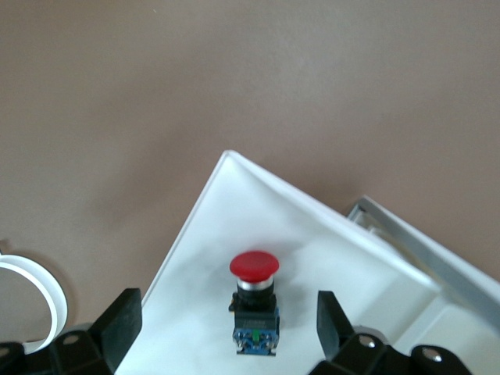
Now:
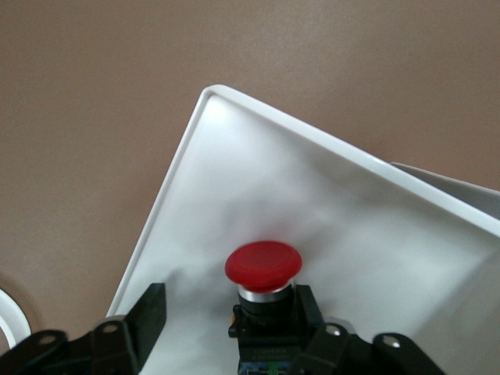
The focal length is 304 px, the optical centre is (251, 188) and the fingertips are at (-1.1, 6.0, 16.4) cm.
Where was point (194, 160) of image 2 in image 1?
[213, 197]
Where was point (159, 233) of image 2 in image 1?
[186, 242]
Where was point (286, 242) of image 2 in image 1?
[272, 254]
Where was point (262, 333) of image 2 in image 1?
[250, 310]
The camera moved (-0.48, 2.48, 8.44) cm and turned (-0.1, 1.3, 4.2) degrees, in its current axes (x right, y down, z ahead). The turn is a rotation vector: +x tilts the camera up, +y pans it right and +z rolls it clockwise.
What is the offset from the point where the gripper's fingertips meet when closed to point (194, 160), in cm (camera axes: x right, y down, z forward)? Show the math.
In image 1: (213, 197)
Lens distortion: small
Corrected for the turn = (213, 197) rotated by (0.1, -1.3, -4.2) degrees = (207, 200)
Disparity in y = 200 − 160 = 40 px
Pixels from centre = 200 − 188 = 12 px
Depth = (focal length × move down − pixels from centre × move ahead) / disparity = (304 × 2.48 − 12 × 8.44) / 40 = (753.92 − 101.28) / 40 = 652.64 / 40 = 16.3 cm
Right of the camera = (x − centre x) × depth / focal length = (194 − 251) × 16.3 / 304 = -3.1 cm
Down from the camera = (y − centre y) × depth / focal length = (160 − 188) × 16.3 / 304 = -1.5 cm
From the fingertips = (right, down, depth) − fingertips = (-3.1, -1.5, 16.3) − (-1.1, 6.0, 16.4) = (-2.0, -7.5, -0.1) cm
Would closing now pinch that exact spot? no
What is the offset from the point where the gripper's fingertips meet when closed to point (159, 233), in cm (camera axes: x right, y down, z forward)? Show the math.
In image 1: (186, 242)
Lens distortion: small
Corrected for the turn = (186, 242) rotated by (0.1, -1.3, -4.2) degrees = (183, 247)
Disparity in x = 183 − 159 = 24 px
Pixels from centre = 183 − 251 = -68 px
Depth = (focal length × move right − pixels from centre × move ahead) / disparity = (304 × (-0.48) − (-68) × 8.44) / 24 = (-145.92 − (-573.92)) / 24 = 428 / 24 = 17.8 cm
Right of the camera = (x − centre x) × depth / focal length = (159 − 251) × 17.8 / 304 = -5.4 cm
Down from the camera = (y − centre y) × depth / focal length = (233 − 188) × 17.8 / 304 = 2.6 cm
From the fingertips = (right, down, depth) − fingertips = (-5.4, 2.6, 17.8) − (-1.1, 6.0, 16.4) = (-4.3, -3.4, 1.4) cm
Would closing now pinch that exact spot? no
